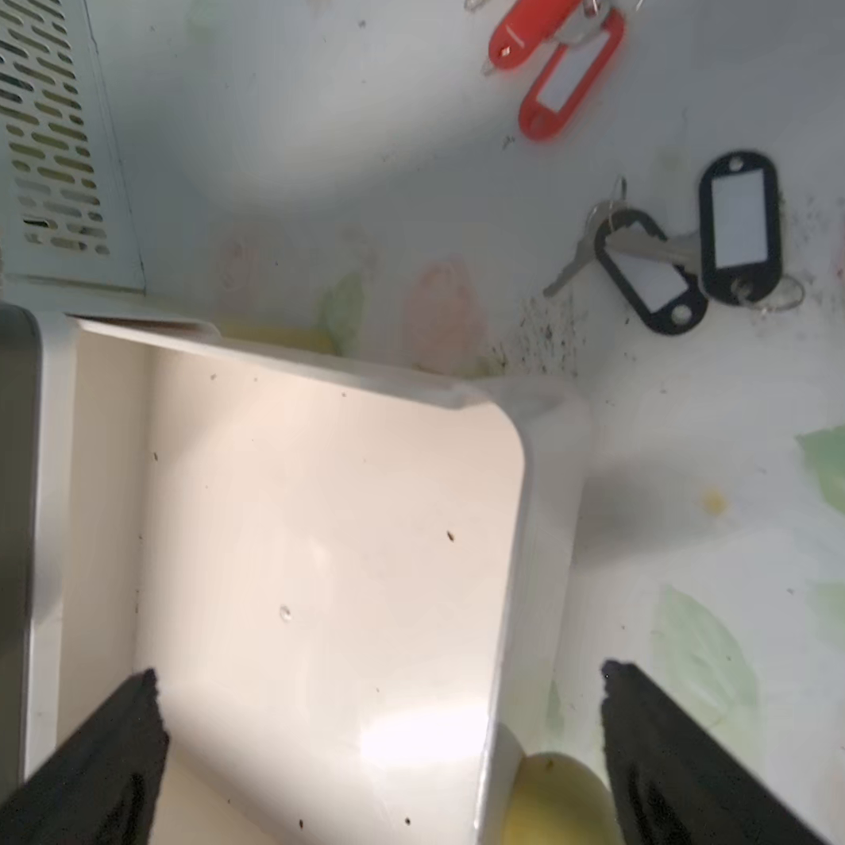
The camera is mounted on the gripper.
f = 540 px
Which way is the red tag at [553, 98], left or right of the gripper jaws? right
The red tag at [553, 98]: how far above or below the gripper axis, as the wrist camera sees it, in cm? Just the number. Count up as positive. 9
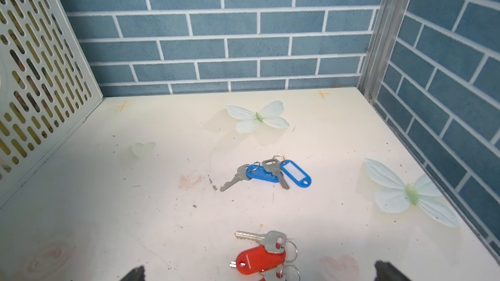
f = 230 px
Which way is the blue-tagged key at [291, 170], left or right of the gripper jaws? right
